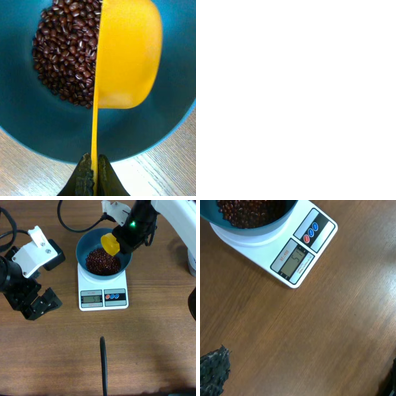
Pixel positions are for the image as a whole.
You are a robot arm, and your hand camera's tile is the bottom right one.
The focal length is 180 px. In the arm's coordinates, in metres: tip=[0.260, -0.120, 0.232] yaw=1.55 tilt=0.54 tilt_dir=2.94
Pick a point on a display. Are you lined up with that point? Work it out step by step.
Display: pixel (294, 259)
Going straight down, the gripper lands at: (299, 325)
Gap right in the image ≈ -0.012 m
Gap up in the image ≈ 0.122 m
Image right, in the arm's axes = (cos(yaw), sin(yaw)) = (cos(1.55), sin(1.55)) = (0.021, 1.000)
Image up, in the arm's axes = (-sin(yaw), cos(yaw)) = (-1.000, 0.021)
Move = gap right × image right + gap up × image up = -0.012 × (0.021, 1.000) + 0.122 × (-1.000, 0.021) = (-0.122, -0.009) m
Goal = tip + move = (0.260, -0.120) + (-0.122, -0.009) = (0.138, -0.129) m
Length of the move = √((-0.122)² + (-0.009)²) = 0.122 m
Lined up (within 0.02 m)? 0.122 ≥ 0.02, so no
